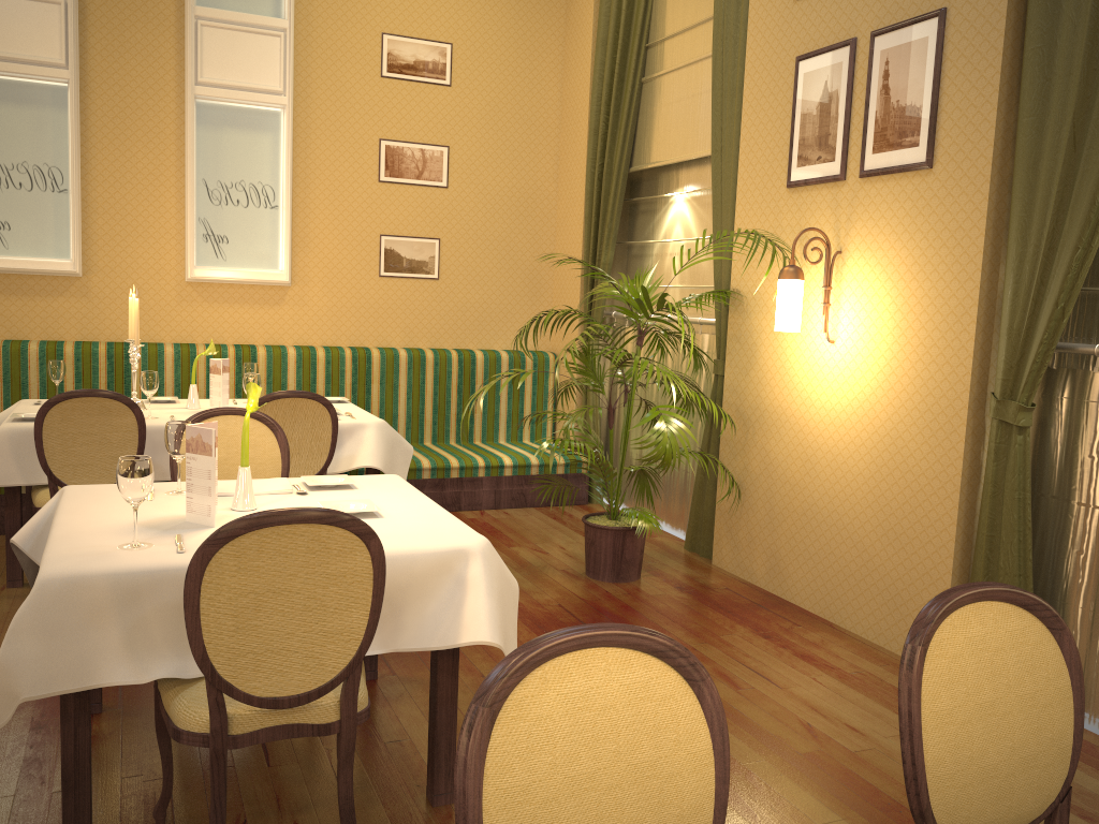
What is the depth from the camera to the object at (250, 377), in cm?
542.3
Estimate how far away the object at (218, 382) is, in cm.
501.4
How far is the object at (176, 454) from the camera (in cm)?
302.1
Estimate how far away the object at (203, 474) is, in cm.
268.0
